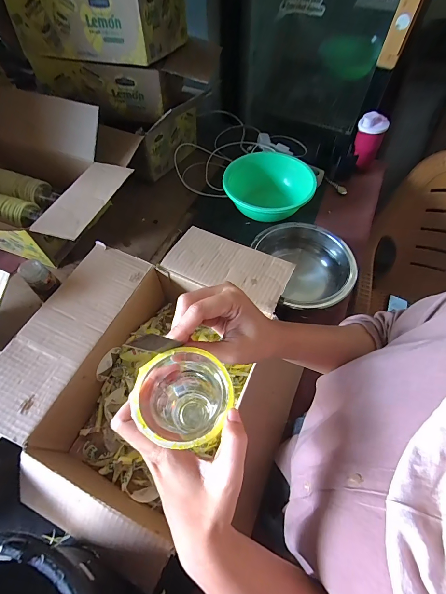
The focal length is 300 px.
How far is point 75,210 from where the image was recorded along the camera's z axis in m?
0.607

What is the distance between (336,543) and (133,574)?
32.1 cm

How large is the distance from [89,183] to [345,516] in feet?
2.283

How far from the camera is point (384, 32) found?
58.45 inches

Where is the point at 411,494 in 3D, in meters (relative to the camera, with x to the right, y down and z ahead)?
(0.115, 0.121, 0.182)

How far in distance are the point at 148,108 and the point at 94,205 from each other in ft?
1.195

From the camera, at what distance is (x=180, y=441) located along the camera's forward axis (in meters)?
0.209

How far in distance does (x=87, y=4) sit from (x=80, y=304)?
0.629m

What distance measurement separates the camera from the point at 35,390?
0.429 meters

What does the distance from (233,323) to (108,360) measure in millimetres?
335

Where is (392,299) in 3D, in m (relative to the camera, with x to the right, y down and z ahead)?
(0.672, 0.011, 1.176)

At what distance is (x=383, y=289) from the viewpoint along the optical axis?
3.878 feet

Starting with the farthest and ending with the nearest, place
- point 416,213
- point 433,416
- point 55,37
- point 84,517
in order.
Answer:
point 416,213, point 55,37, point 84,517, point 433,416

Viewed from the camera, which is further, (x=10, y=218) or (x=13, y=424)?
(x=10, y=218)

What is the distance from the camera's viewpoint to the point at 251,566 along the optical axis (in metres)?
0.222

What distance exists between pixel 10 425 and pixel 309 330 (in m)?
0.417

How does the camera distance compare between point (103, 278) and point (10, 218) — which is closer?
point (103, 278)

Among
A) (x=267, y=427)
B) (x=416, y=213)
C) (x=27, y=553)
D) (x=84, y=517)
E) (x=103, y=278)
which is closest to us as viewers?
(x=27, y=553)

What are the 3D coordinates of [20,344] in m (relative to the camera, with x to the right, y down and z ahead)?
(-0.314, 0.074, 0.459)

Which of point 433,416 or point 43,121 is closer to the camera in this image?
point 433,416

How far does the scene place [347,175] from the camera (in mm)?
860

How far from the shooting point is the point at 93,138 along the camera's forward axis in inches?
27.30

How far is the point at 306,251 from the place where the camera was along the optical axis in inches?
27.55
